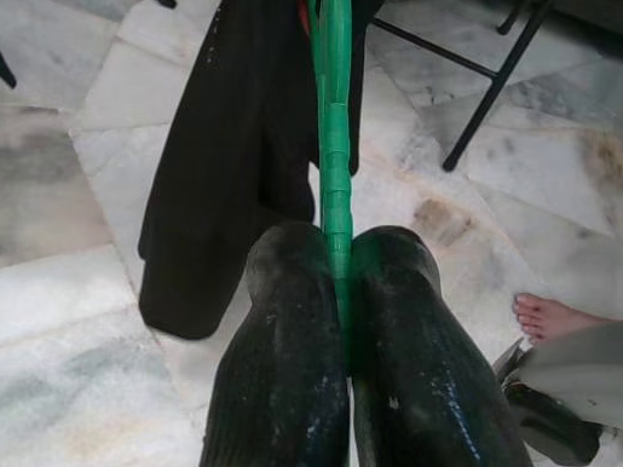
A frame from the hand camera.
### From the camera, how far is the spot at pixel (x=468, y=45) (inches)?
42.3 inches from the camera.

### Which is farther away in this picture, the spot at pixel (x=569, y=248) or the spot at pixel (x=385, y=326)?
The spot at pixel (x=569, y=248) is the farther one.

### Estimate the camera's range to the spot at pixel (x=596, y=136). Measure in inches.
Depth: 40.1 inches.

### Check which of the spot at pixel (x=36, y=287) and the spot at pixel (x=392, y=114) is farther from the camera.
The spot at pixel (x=392, y=114).

### I need to know if the spot at pixel (x=99, y=276) is closer than 37 inches to the camera. (yes/no)
Yes.

### Measure how far the spot at pixel (x=385, y=326) and the spot at pixel (x=99, y=276) are from each other. Measure in inches.
roughly 29.3 inches

